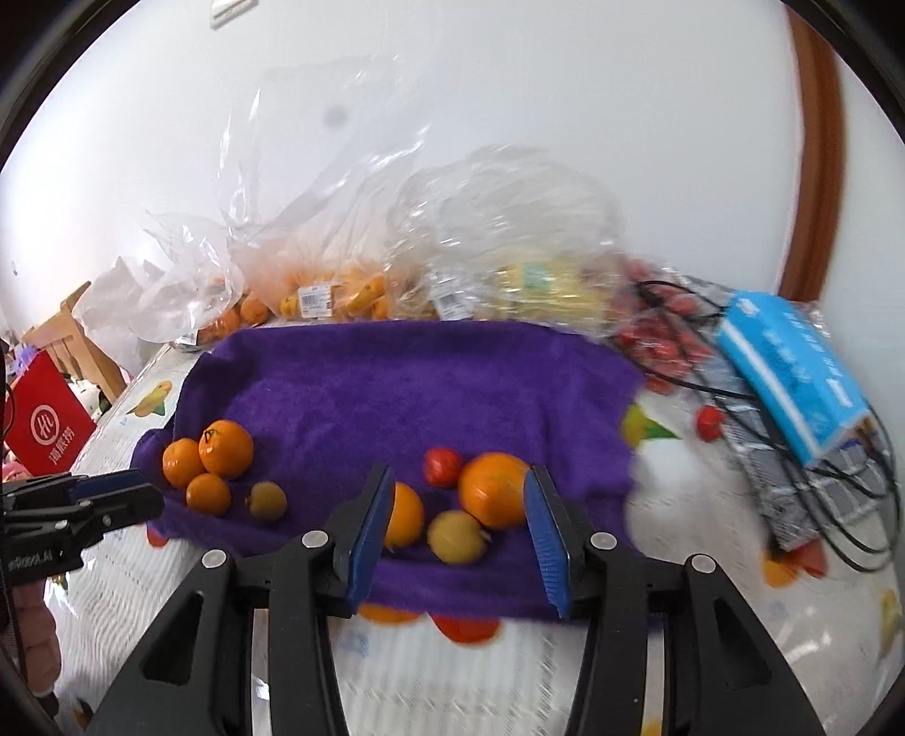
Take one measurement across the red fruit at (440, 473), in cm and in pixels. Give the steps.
Physical span ≈ 2.3 cm
Endpoints: (438, 487), (446, 448)
Span in pixels = √((446 - 438)² + (487 - 448)²) = 40 px
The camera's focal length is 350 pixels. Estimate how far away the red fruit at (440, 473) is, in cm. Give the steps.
Distance from the camera = focal length · physical span / span in pixels = 350 · 2.3 / 40 = 20.1 cm
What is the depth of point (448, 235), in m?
0.26
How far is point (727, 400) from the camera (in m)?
0.22
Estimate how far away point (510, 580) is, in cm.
13.1
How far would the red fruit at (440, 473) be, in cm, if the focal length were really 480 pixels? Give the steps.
Distance from the camera = focal length · physical span / span in pixels = 480 · 2.3 / 40 = 27.6 cm
